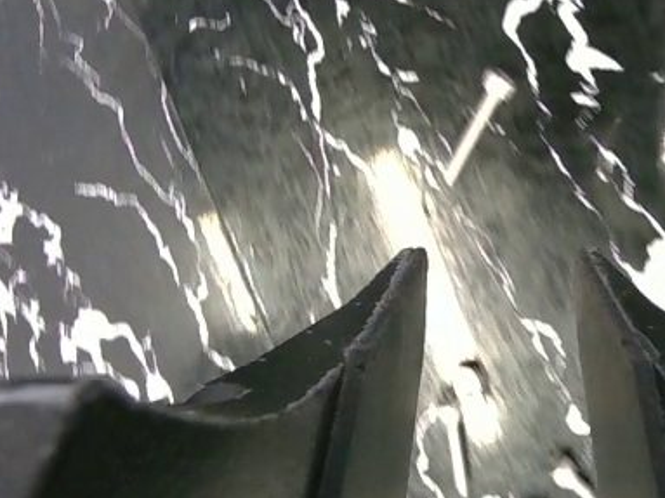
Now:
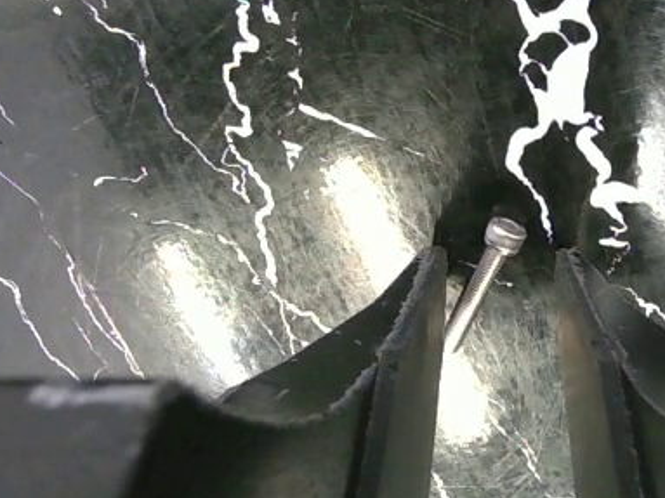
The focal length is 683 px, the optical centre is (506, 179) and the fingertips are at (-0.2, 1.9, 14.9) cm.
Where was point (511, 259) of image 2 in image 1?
[503, 106]
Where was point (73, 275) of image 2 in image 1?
[166, 103]
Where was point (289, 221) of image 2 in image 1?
[334, 67]
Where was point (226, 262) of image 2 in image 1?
[283, 99]
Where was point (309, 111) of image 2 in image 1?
out of view
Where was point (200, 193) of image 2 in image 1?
[269, 40]
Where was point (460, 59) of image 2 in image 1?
out of view
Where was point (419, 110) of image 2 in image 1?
out of view
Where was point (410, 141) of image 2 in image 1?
[432, 6]
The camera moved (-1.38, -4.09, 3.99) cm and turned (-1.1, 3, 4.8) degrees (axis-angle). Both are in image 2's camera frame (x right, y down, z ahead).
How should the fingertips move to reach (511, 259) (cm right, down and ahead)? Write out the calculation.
Same point in image 1: (503, 106)
Lens distortion: small
Without the rotation = (503, 106) rotated by (1.1, -3, -4.8) degrees = (461, 95)
Shift in y = 95 - 259 = -164 px
Pixels from centre = 95 - 179 = -84 px
Depth = (focal length * move down - pixels from centre * move ahead) / shift = (683 * (-4.09) - (-84) * 3.99) / (-164) = (-2793.47 - (-335.16)) / (-164) = -2458.31 / (-164) = 15.0 cm
Right of the camera = (x - centre x) * depth / focal length = (511 - 506) * 15.0 / 683 = 0.1 cm
Down from the camera = (y - centre y) * depth / focal length = (259 - 179) * 15.0 / 683 = 1.8 cm
Offset = (right, down, depth) - fingertips = (0.1, 1.8, 15.0) - (-0.2, 1.9, 14.9) = (0.3, -0.1, 0.1) cm
Would the fingertips close on that exact spot? yes
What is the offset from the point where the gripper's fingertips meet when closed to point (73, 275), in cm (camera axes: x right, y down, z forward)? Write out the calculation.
Same point in image 1: (166, 103)
Lens distortion: small
Without the rotation = (166, 103) rotated by (1.1, -3, -4.8) degrees = (113, 119)
Shift in y = 119 - 275 = -156 px
Pixels from centre = 119 - 179 = -60 px
Depth = (focal length * move down - pixels from centre * move ahead) / shift = (683 * (-4.09) - (-60) * 3.99) / (-156) = (-2793.47 - (-239.4)) / (-156) = -2554.07 / (-156) = 16.4 cm
Right of the camera: about -10.6 cm
Down from the camera: about 2.3 cm
Offset = (right, down, depth) - fingertips = (-10.6, 2.3, 16.4) - (-0.2, 1.9, 14.9) = (-10.4, 0.4, 1.5) cm
Would the fingertips close on that exact spot? no
